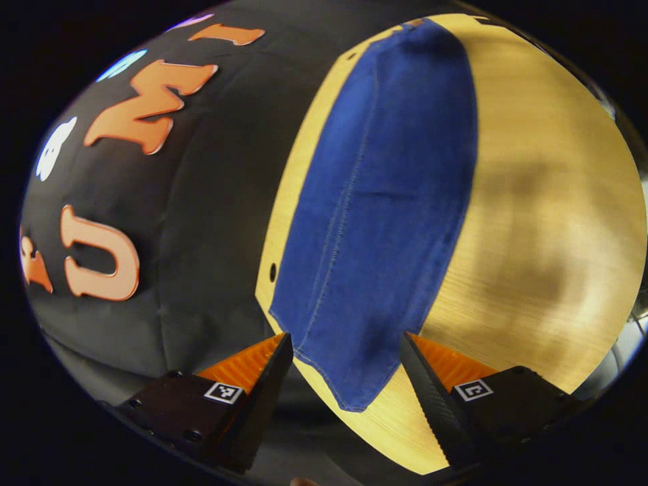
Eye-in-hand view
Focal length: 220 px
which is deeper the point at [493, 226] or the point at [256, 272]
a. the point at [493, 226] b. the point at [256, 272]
b
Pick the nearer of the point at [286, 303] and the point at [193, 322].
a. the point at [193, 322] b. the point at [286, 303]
b
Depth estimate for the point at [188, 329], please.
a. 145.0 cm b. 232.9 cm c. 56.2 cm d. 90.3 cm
c
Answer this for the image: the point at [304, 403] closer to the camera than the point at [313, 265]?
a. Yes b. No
b
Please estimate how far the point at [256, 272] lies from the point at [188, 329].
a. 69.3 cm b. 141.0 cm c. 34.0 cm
c
